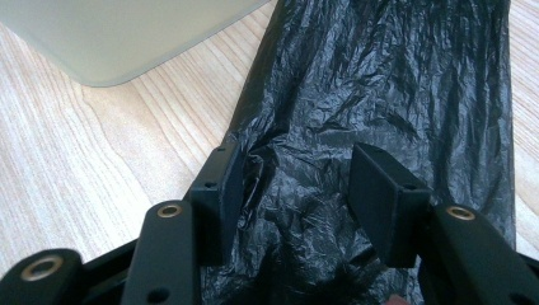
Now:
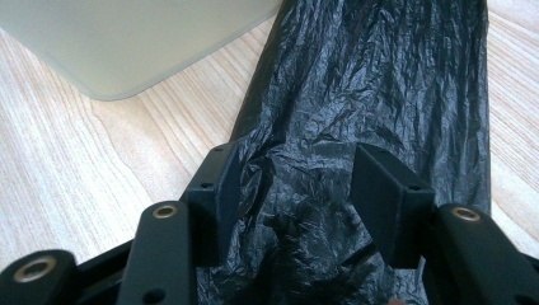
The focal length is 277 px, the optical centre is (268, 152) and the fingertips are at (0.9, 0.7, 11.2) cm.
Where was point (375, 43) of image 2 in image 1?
[386, 25]
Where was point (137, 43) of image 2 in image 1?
[129, 24]
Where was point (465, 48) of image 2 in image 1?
[485, 29]
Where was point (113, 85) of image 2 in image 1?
[105, 71]
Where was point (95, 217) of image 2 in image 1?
[85, 211]
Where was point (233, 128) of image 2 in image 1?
[232, 116]
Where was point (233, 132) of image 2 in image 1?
[232, 120]
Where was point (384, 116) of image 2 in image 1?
[396, 102]
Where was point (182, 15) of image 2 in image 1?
out of view
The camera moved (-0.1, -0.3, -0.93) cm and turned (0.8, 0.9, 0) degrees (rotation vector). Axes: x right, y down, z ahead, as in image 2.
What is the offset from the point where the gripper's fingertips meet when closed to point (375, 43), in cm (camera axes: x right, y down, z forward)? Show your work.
Match in image 1: (386, 25)
Lens distortion: small
Corrected for the turn = (386, 25) rotated by (-0.8, -0.9, 0) degrees = (380, 30)
Disparity in y = 30 − 43 = -13 px
Pixels from centre = 30 − 152 = -122 px
Depth = (focal length × move down − pixels from centre × move ahead) ÷ disparity = (277 × (-0.3) − (-122) × (-0.93)) ÷ (-13) = (-83.1 − 113.46) ÷ (-13) = -196.56 ÷ (-13) = 15.1 cm
Right of the camera = (x − centre x) × depth ÷ focal length = (375 − 268) × 15.1 ÷ 277 = 5.8 cm
Down from the camera = (y − centre y) × depth ÷ focal length = (43 − 152) × 15.1 ÷ 277 = -5.9 cm
From the fingertips = (right, down, depth) − fingertips = (5.8, -5.9, 15.1) − (0.9, 0.7, 11.2) = (4.9, -6.6, 3.9) cm
If I closed now, would that point be between the fingertips? no
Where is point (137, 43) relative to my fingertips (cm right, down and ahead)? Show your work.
Match in image 1: (129, 24)
Lens distortion: small
Corrected for the turn = (129, 24) rotated by (-0.8, -0.9, 0) degrees = (124, 28)
Disparity in y = 28 − 43 = -15 px
Pixels from centre = 28 − 152 = -124 px
Depth = (focal length × move down − pixels from centre × move ahead) ÷ disparity = (277 × (-0.3) − (-124) × (-0.93)) ÷ (-15) = (-83.1 − 115.32) ÷ (-15) = -198.42 ÷ (-15) = 13.2 cm
Right of the camera = (x − centre x) × depth ÷ focal length = (137 − 268) × 13.2 ÷ 277 = -6.2 cm
Down from the camera = (y − centre y) × depth ÷ focal length = (43 − 152) × 13.2 ÷ 277 = -5.2 cm
From the fingertips = (right, down, depth) − fingertips = (-6.2, -5.2, 13.2) − (0.9, 0.7, 11.2) = (-7.1, -5.9, 2.0) cm
If I closed now, would that point be between the fingertips? no
